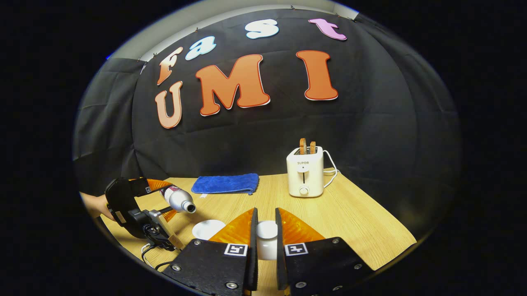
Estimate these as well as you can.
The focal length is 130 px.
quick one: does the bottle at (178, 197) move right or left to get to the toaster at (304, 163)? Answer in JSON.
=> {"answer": "right"}
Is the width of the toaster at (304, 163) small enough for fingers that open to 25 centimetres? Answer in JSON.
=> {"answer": true}
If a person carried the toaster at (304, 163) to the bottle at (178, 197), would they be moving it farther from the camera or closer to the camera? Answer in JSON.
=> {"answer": "closer"}
